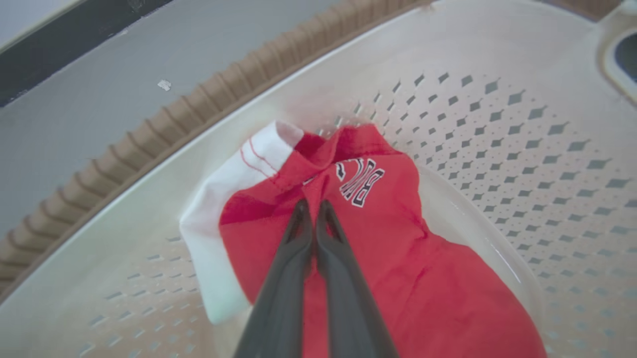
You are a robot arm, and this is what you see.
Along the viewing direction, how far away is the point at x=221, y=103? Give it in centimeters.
It's about 9.4 cm away.
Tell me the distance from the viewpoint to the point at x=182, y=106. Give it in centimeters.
The point at x=182, y=106 sits about 8.6 cm away.
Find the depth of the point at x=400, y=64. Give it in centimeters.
I'd say 11.8 cm.
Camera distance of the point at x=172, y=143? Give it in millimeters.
About 94 mm.
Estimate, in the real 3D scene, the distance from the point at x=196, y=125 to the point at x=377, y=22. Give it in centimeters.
My estimate is 8.4 cm.
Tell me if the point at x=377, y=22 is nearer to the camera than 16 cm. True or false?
True.
